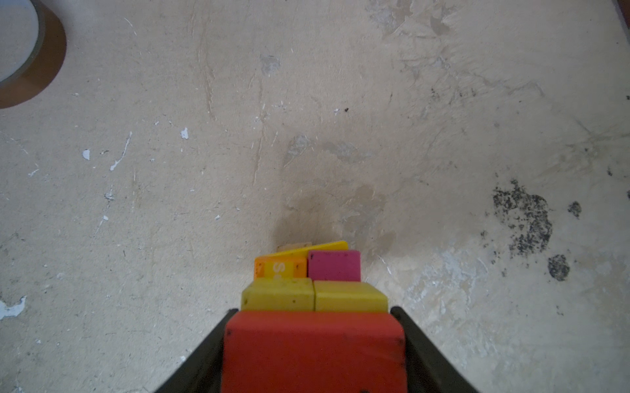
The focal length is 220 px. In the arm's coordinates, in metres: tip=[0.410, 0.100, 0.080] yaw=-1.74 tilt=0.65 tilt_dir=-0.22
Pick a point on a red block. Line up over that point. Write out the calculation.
Red block: at (313, 350)
Spot straight below the gripper: (312, 321)
Offset right in the image ≈ 0.000 m
Offset up in the image ≈ 0.000 m
Image right, in the arm's axes = (cos(yaw), sin(yaw)) = (cos(-1.74), sin(-1.74)) = (-0.168, -0.986)
Image up, in the arm's axes = (-sin(yaw), cos(yaw)) = (0.986, -0.168)
Move = offset right × image right + offset up × image up = 0.000 × (-0.168, -0.986) + 0.000 × (0.986, -0.168) = (0.000, 0.000) m
Goal = tip + move = (0.410, 0.100) + (0.000, 0.000) = (0.410, 0.100) m
Length of the move = √(0.000² + 0.000²) = 0.000 m
Lined up already (within 0.02 m)? 0.000 < 0.02, so yes
